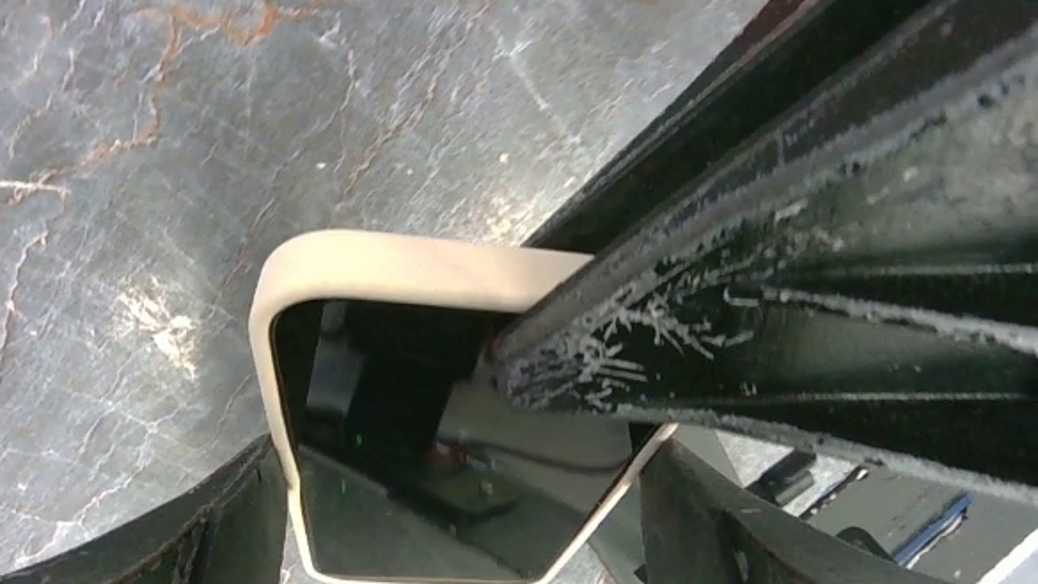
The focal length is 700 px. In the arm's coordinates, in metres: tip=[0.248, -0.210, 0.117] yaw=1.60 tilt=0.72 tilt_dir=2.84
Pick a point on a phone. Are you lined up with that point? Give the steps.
Phone: at (424, 483)
Spot straight below the gripper: (472, 449)
Offset right in the image ≈ -0.012 m
Offset up in the image ≈ -0.003 m
Image right, in the arm's axes = (cos(yaw), sin(yaw)) = (cos(1.60), sin(1.60)) = (-0.029, 1.000)
Image up, in the arm's axes = (-sin(yaw), cos(yaw)) = (-1.000, -0.029)
Move = offset right × image right + offset up × image up = -0.012 × (-0.029, 1.000) + (-0.003) × (-1.000, -0.029) = (0.003, -0.012) m
Goal = tip + move = (0.248, -0.210) + (0.003, -0.012) = (0.251, -0.222) m
Distance to move = √(0.003² + (-0.012)²) = 0.012 m
Lined up (within 0.02 m)? 0.012 < 0.02, so yes
